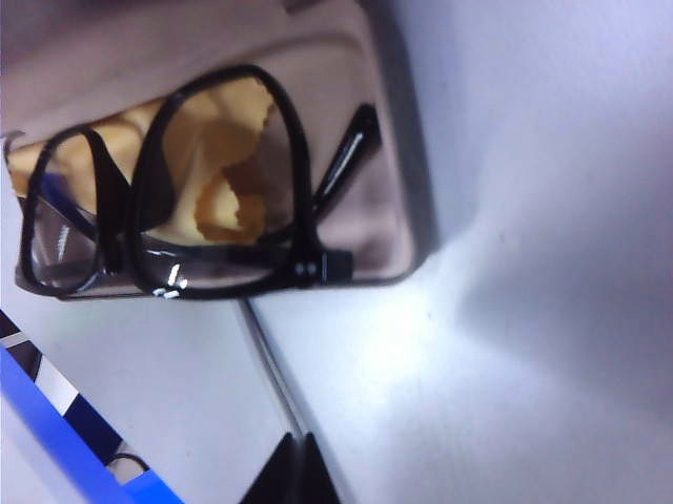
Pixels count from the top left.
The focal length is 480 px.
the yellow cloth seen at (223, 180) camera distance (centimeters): 12.1
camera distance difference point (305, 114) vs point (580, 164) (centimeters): 2.5
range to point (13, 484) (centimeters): 35.7
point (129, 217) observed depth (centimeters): 12.7
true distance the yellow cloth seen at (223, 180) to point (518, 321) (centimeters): 8.0
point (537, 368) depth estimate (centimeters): 11.5
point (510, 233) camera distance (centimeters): 10.9
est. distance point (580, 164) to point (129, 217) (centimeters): 10.9
